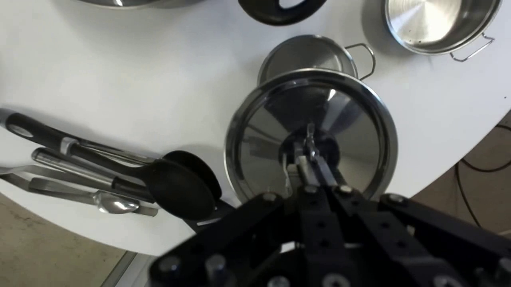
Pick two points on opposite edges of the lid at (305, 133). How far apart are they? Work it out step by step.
Actual size ≈ 11.0 cm
Edges: (226, 136), (395, 130)
Size in pixels = √((395 − 226)² + (136 − 130)²) = 169 px
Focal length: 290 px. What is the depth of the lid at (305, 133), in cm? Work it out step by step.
Depth = focal length × actual size ÷ size in pixels = 290 × 11.0 ÷ 169 = 18.9 cm
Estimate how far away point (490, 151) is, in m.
1.172
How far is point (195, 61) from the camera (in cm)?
35.5
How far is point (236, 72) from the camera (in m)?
0.353
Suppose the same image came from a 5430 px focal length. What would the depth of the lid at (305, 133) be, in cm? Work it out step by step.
Depth = focal length × actual size ÷ size in pixels = 5430 × 11.0 ÷ 169 = 353.4 cm
